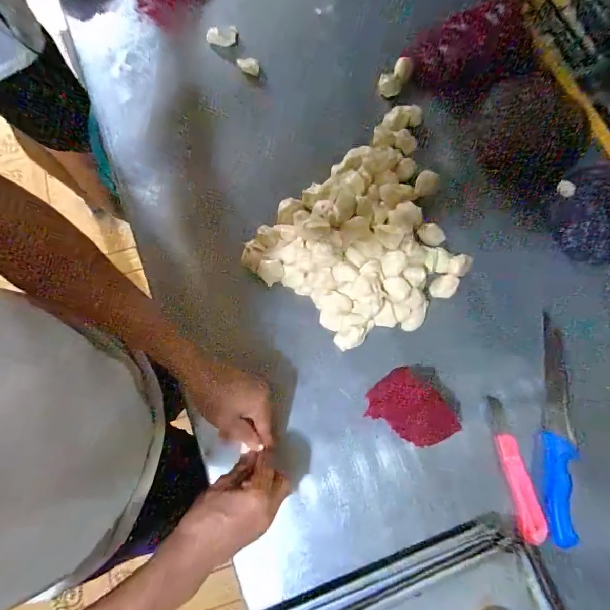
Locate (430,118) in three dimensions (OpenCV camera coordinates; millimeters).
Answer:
(214, -318, 622)

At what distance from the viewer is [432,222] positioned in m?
0.584

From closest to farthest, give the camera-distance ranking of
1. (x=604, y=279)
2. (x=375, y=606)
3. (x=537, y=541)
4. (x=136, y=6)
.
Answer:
(x=375, y=606) < (x=537, y=541) < (x=604, y=279) < (x=136, y=6)

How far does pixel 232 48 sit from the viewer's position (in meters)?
0.688

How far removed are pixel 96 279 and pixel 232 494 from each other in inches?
10.94

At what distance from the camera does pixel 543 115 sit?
1.925ft

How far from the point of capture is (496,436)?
0.515 metres

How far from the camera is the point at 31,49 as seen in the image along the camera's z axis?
0.645 meters

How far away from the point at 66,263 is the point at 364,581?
0.509m

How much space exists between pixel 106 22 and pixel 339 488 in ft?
2.945

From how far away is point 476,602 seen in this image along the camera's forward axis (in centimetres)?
43.0

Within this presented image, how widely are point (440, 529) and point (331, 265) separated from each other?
382 mm

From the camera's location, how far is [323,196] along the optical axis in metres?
0.571

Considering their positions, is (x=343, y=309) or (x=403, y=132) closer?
(x=343, y=309)

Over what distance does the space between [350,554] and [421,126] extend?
66.2 centimetres

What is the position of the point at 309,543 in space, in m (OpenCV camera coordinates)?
(0.006, 0.314, 0.480)

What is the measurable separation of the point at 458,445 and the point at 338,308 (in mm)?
254

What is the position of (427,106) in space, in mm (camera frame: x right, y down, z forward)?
(213, -344, 635)

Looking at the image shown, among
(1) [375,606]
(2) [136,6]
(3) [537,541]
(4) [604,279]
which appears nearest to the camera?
(1) [375,606]

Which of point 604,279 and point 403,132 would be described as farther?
point 403,132

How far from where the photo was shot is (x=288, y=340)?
0.603 m

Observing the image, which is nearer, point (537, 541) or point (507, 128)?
point (537, 541)

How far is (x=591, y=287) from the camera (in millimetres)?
555
